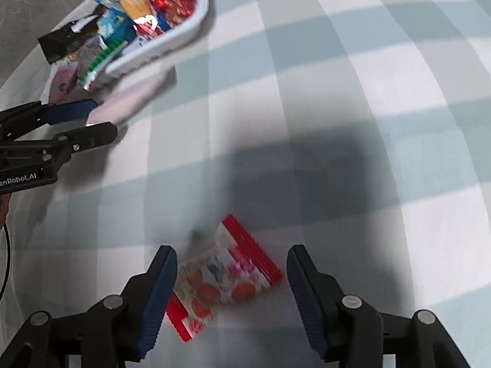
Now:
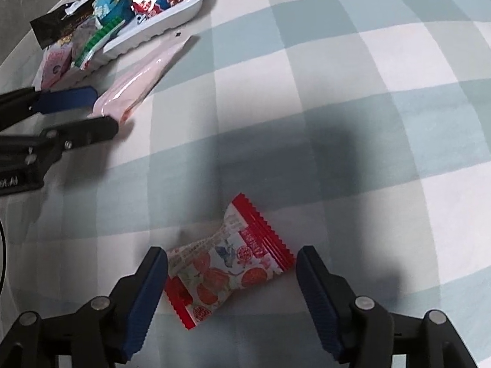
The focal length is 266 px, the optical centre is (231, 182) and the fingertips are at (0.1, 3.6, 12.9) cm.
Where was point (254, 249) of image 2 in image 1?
[243, 266]
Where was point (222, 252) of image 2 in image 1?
[213, 269]
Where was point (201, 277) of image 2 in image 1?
[194, 292]
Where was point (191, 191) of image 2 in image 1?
[185, 209]
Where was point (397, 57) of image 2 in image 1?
[386, 80]
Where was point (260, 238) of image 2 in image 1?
[248, 255]
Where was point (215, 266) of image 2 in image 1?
[207, 282]
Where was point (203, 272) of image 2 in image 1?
[196, 287]
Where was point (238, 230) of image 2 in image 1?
[227, 248]
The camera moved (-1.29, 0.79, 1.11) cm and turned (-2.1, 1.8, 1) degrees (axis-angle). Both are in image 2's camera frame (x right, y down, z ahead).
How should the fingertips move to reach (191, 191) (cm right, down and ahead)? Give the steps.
Same point in image 1: (185, 209)
Lens distortion: too large to triangulate
Estimated depth ≈ 17.2 cm
Right of the camera = (x - centre x) · depth / focal length = (191 - 231) · 17.2 / 266 = -2.6 cm
Down from the camera = (y - centre y) · depth / focal length = (191 - 182) · 17.2 / 266 = 0.6 cm
Offset = (right, down, depth) - fingertips = (-2.6, 0.6, 17.2) - (0.1, 3.6, 12.9) = (-2.7, -3.0, 4.3) cm
Between the fingers? no
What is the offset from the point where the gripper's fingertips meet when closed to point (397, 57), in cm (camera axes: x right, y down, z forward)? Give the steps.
Same point in image 1: (386, 80)
Lens distortion: too large to triangulate
Estimated depth ≈ 14.0 cm
Right of the camera ≈ 11.3 cm
Down from the camera ≈ -8.5 cm
Offset = (right, down, depth) - fingertips = (11.3, -8.5, 14.0) - (0.1, 3.6, 12.9) = (11.2, -12.1, 1.1) cm
Between the fingers? no
